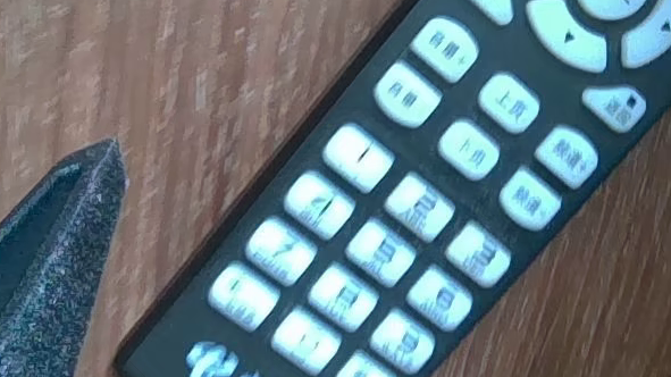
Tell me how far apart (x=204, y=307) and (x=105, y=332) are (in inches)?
1.02

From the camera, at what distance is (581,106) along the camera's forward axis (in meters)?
0.134

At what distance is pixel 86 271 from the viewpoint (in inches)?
4.06

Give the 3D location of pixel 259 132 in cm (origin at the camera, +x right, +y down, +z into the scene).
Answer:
(-1.5, -1.1, 14.2)

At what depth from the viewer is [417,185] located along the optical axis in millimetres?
137

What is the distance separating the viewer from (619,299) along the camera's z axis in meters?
0.160

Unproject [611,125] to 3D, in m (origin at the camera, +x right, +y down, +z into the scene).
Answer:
(0.051, -0.012, 0.135)

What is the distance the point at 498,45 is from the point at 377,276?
0.159 feet

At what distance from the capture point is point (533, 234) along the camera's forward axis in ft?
0.458

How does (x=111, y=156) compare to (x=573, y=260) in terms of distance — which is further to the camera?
(x=573, y=260)

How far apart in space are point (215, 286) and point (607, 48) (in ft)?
0.279

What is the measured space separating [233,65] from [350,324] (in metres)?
0.054

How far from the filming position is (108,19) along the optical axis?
0.136 m

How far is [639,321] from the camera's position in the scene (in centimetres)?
16.2

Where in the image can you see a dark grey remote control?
(483, 119)

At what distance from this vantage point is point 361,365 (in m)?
0.146

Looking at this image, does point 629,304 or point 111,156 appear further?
point 629,304
